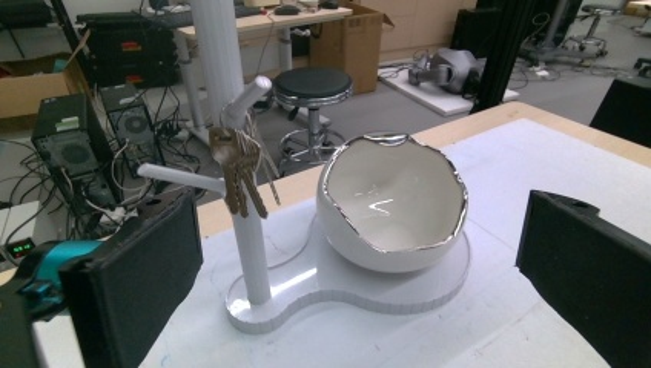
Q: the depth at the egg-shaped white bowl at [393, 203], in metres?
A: 0.353 meters
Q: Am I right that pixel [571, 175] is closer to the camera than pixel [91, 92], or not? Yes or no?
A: yes
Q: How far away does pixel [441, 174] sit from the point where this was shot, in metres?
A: 0.317 meters
